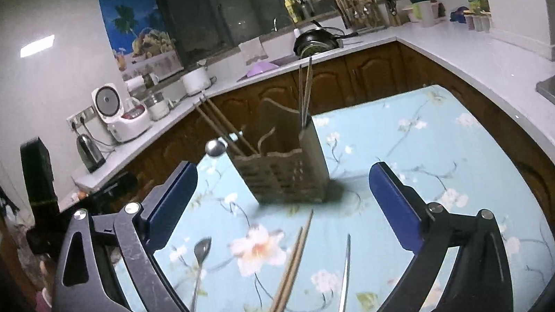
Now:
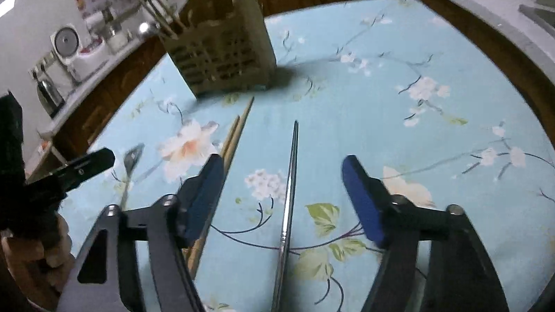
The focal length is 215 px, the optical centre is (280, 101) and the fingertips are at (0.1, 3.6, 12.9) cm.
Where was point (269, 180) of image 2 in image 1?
[329, 278]
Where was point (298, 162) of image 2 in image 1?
[350, 266]
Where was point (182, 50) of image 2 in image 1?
[250, 169]
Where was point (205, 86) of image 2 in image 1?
[269, 196]
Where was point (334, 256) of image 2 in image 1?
out of view
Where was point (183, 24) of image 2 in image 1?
[251, 146]
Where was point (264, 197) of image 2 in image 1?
[326, 290]
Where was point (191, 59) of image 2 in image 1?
[258, 176]
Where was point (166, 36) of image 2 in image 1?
[234, 155]
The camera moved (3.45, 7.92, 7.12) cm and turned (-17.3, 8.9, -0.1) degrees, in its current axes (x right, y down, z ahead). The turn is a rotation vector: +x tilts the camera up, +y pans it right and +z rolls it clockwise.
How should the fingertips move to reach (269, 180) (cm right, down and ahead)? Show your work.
Same point in image 1: (329, 278)
Lens distortion: too large to triangulate
Depth ~ 17.7 cm
Right of the camera ~ -1.0 cm
Down from the camera ~ 6.9 cm
From the fingertips = (right, down, depth) - fingertips = (-1.0, 6.9, 17.7) - (0.1, 3.6, 12.9) = (-1.1, 3.3, 4.8) cm
Would closing now pinch that exact spot? no
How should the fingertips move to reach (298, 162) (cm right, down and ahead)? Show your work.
Same point in image 1: (350, 266)
Lens distortion: too large to triangulate
Depth ~ 18.3 cm
Right of the camera ~ 1.5 cm
Down from the camera ~ 5.5 cm
From the fingertips = (right, down, depth) - fingertips = (1.5, 5.5, 18.3) - (0.1, 3.6, 12.9) = (1.4, 1.9, 5.4) cm
Would closing now pinch that exact spot? no
